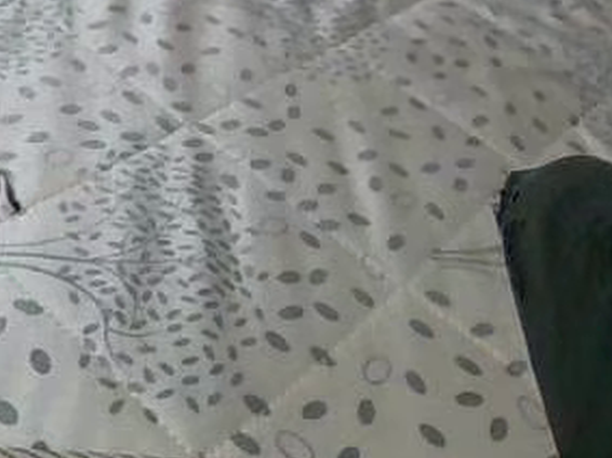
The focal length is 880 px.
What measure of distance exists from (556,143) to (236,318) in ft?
0.624

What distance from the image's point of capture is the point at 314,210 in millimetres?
314

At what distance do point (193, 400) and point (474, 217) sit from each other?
0.143m

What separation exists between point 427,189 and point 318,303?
8.0 centimetres

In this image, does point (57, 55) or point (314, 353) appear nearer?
point (314, 353)

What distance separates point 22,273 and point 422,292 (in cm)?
13.1

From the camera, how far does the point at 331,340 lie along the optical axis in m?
0.276

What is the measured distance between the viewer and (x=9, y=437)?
0.716 ft

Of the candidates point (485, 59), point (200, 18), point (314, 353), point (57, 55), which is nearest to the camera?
point (314, 353)

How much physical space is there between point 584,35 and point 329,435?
307mm

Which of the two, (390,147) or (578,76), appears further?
(578,76)

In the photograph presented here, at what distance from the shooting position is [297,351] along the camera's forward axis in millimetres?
268

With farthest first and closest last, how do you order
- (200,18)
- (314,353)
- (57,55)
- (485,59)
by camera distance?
(485,59) > (200,18) > (57,55) > (314,353)

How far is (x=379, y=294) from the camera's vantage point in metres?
0.296

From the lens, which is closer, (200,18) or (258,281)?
(258,281)

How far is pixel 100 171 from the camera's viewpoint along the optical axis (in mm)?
293

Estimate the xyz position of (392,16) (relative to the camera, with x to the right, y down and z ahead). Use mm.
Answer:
(42, -103, 429)

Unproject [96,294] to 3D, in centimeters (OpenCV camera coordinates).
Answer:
(-6.2, 2.0, 25.6)

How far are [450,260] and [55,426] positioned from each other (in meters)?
0.153

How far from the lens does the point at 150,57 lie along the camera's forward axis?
345 millimetres

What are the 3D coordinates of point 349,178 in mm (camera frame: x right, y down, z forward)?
(15, -19, 333)

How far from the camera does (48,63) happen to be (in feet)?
1.064

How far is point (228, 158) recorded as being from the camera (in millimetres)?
318
